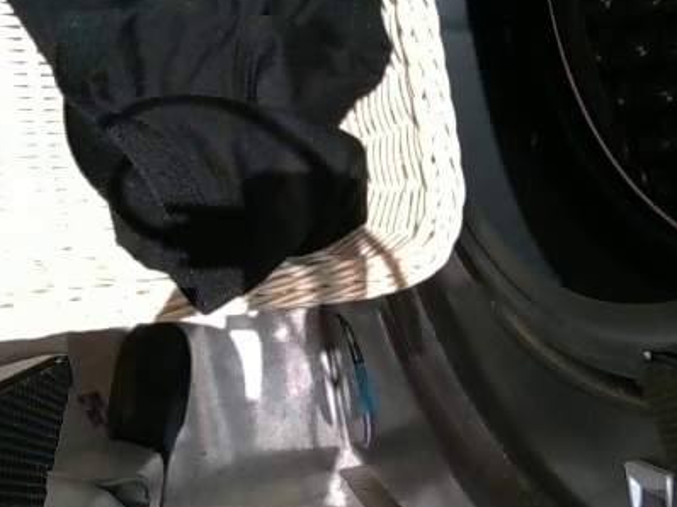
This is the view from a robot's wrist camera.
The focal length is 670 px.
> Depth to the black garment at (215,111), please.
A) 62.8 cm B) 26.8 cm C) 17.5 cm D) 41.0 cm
B) 26.8 cm
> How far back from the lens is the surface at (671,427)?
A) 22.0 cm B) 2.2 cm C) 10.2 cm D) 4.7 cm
C) 10.2 cm
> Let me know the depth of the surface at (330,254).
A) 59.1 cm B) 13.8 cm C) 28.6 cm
C) 28.6 cm
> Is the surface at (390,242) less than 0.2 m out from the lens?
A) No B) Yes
A) No
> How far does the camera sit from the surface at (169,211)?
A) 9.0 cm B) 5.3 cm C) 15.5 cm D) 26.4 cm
D) 26.4 cm
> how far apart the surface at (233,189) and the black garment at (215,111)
3.2 cm
